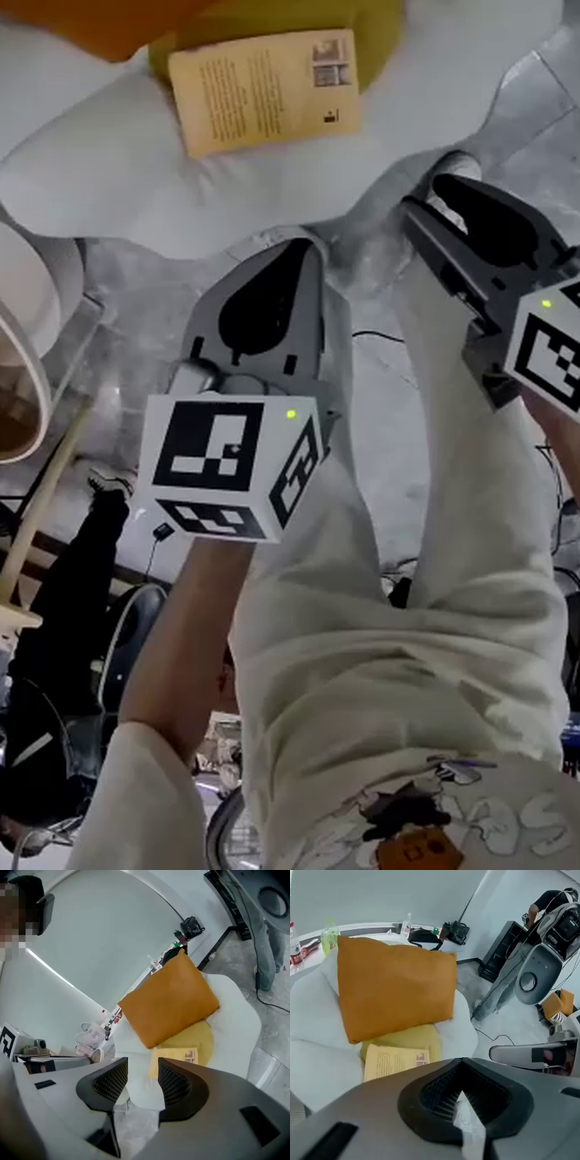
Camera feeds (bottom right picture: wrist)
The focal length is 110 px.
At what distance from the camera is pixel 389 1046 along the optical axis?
18.10 inches

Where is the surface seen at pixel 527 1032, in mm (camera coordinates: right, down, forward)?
(1258, 270, 1218)

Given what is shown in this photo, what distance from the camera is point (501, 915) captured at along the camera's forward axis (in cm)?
135.7

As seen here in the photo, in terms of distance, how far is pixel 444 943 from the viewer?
1.10m

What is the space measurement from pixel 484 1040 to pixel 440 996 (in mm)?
713

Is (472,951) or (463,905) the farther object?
(472,951)

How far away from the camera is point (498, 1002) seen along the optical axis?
1109 mm

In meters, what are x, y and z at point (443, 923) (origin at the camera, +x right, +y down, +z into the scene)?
(0.055, -1.072, 1.077)

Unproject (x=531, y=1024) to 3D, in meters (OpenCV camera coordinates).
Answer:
(1.499, 0.177, 1.368)

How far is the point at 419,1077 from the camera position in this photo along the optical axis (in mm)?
78

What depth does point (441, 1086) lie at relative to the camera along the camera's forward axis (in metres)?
0.08

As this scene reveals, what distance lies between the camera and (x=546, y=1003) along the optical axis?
1620 mm

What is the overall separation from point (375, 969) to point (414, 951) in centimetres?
17.0

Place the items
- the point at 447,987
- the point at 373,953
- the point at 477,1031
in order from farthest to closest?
the point at 477,1031 > the point at 447,987 > the point at 373,953

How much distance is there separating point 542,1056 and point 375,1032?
1.580 ft

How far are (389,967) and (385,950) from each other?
6.8 cm

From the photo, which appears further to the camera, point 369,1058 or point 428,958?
point 428,958

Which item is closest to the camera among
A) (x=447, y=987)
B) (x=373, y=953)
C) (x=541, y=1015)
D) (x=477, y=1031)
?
(x=373, y=953)

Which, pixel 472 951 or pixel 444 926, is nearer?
pixel 444 926

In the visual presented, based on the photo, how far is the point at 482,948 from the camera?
1.95 meters

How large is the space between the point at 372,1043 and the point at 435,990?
1.113 feet

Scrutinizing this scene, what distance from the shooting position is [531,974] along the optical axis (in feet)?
2.14

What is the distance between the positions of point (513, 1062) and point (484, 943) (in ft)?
8.04
